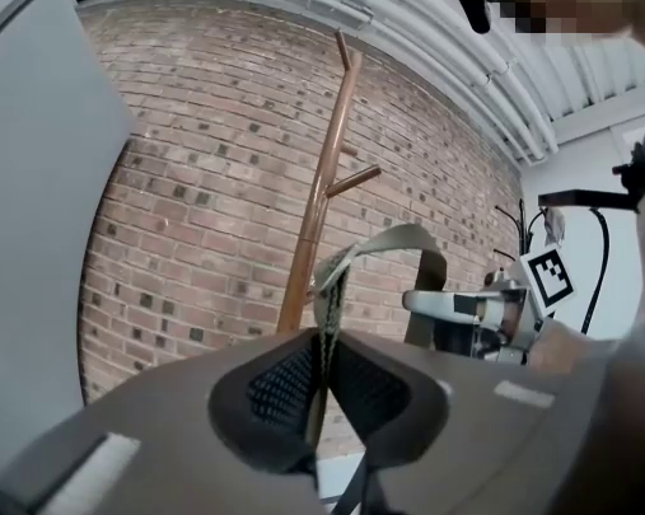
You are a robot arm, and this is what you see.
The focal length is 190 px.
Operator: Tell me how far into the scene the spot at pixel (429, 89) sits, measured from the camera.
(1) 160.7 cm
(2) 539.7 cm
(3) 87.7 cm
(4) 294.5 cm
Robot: (3)
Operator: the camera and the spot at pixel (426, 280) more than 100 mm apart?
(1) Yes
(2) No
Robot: (1)
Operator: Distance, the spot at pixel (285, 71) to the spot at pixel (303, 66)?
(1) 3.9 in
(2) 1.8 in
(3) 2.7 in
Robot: (1)
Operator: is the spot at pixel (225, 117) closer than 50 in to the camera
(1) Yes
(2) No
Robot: (1)
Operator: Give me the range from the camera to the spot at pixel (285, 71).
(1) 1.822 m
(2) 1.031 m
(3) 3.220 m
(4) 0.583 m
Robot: (4)
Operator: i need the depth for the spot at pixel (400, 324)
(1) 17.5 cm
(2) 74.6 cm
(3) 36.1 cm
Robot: (2)
